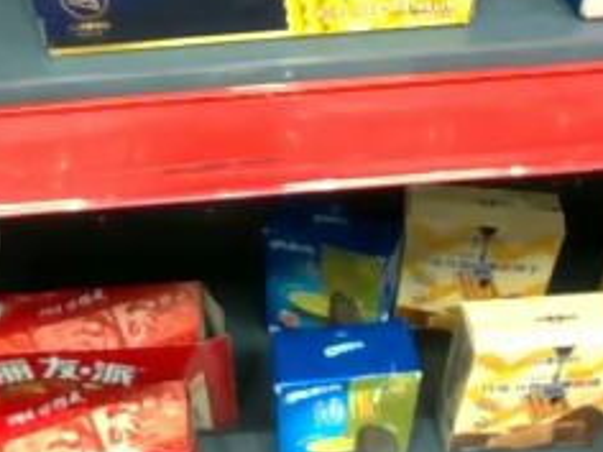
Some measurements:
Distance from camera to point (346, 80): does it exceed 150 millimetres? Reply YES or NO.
YES
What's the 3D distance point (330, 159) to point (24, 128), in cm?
10.0
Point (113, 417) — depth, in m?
0.489
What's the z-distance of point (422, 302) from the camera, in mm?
607
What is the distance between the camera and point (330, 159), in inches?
11.0
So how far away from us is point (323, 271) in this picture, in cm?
59.5
